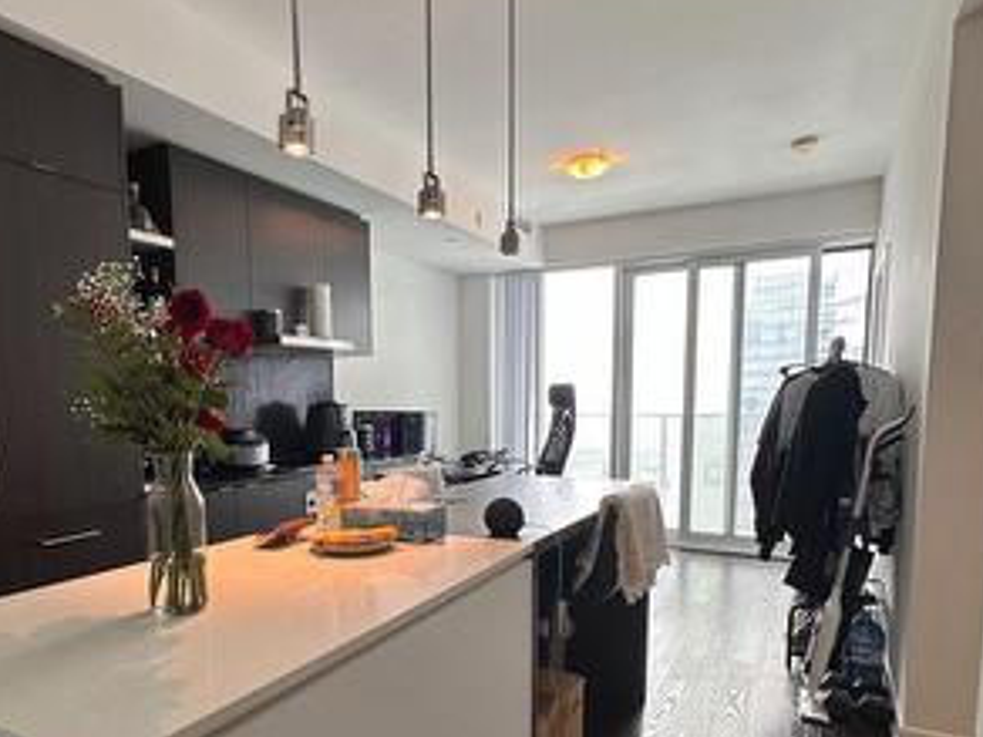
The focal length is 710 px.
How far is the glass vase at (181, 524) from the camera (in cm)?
131.8
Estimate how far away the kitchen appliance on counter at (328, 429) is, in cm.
440.6
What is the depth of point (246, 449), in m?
3.691
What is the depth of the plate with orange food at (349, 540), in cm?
180.2
